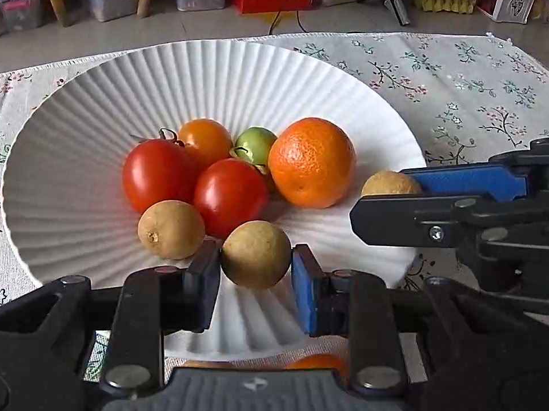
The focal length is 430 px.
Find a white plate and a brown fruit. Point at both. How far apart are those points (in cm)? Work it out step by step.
White plate: at (96, 119), depth ≈ 23.2 cm
Brown fruit: at (256, 253), depth ≈ 14.9 cm
Difference across the image ≈ 10.7 cm
Depth difference = 23.2 - 14.9 = 8.3 cm
Straight-line distance = √(difference across the image² + depth difference²) = √(10.7² + 8.3²) = 13.5 cm
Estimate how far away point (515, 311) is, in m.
0.076
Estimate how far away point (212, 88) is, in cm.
26.6
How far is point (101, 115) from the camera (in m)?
0.235
